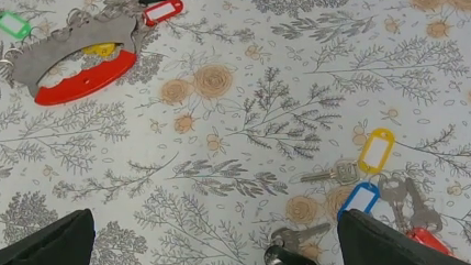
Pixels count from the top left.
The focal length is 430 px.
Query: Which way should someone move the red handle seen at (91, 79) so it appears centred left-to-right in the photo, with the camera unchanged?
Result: right
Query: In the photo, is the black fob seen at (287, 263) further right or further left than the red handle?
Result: right
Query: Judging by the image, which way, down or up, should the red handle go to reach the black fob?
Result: down
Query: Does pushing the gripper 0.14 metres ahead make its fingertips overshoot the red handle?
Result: no
